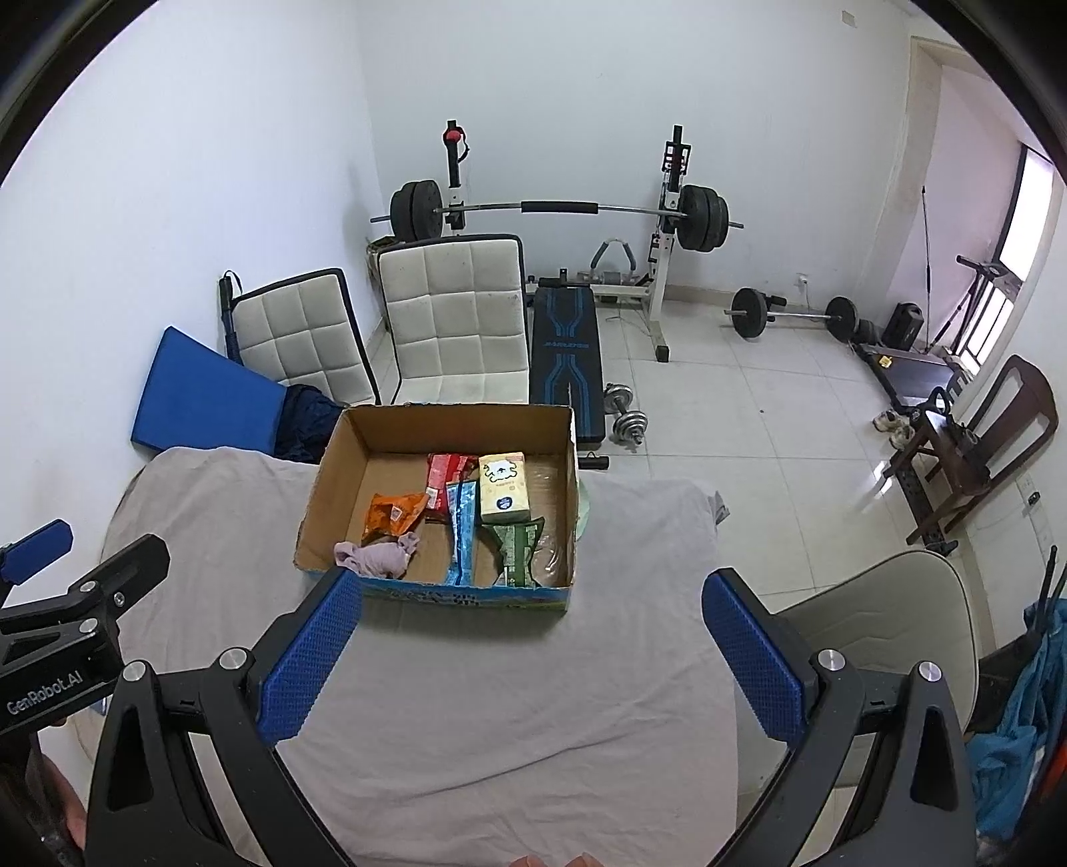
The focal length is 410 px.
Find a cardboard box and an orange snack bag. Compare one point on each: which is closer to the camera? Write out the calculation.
Cardboard box: pixel (379, 447), depth ≈ 57.8 cm
Orange snack bag: pixel (391, 516), depth ≈ 49.2 cm
Comparison: 49.2 < 57.8
Closer: orange snack bag
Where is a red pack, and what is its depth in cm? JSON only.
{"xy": [446, 467], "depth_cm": 53.9}
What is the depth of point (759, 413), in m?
1.502
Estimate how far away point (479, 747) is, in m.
0.348
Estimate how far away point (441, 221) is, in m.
1.451
